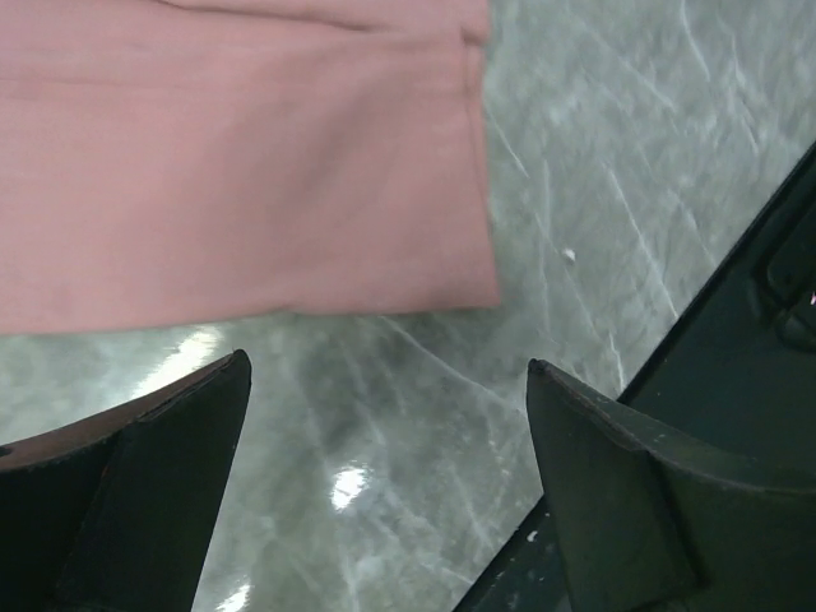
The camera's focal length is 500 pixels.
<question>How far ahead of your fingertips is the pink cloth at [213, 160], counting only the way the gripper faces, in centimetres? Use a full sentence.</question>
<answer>Depth-wise, along the approach, the pink cloth at [213, 160] lies in front of the fingers by 12.8 centimetres.</answer>
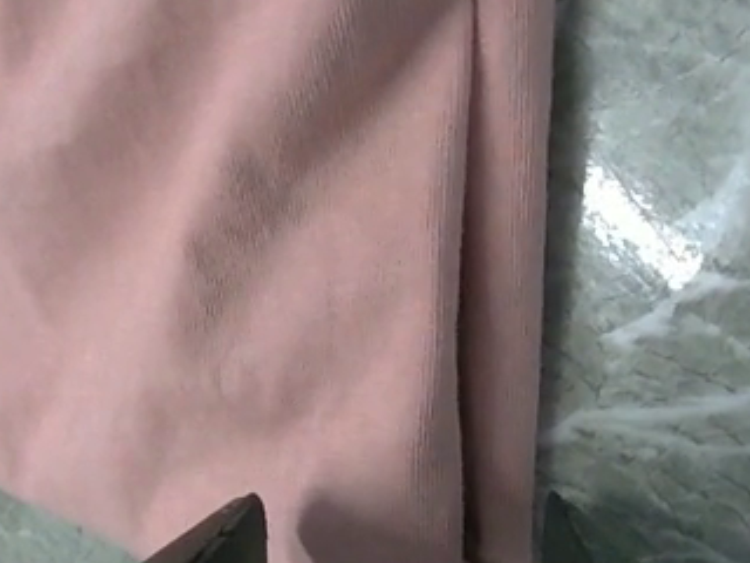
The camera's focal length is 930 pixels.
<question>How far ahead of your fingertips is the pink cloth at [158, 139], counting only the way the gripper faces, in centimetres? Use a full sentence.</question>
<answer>Depth-wise, along the approach, the pink cloth at [158, 139] lies in front of the fingers by 4.7 centimetres.</answer>
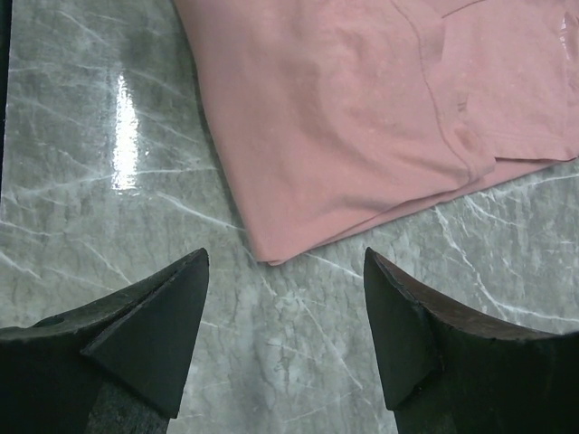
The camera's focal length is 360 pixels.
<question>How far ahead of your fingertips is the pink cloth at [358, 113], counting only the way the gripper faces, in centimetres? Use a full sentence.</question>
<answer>Depth-wise, along the approach, the pink cloth at [358, 113] lies in front of the fingers by 16.4 centimetres.</answer>
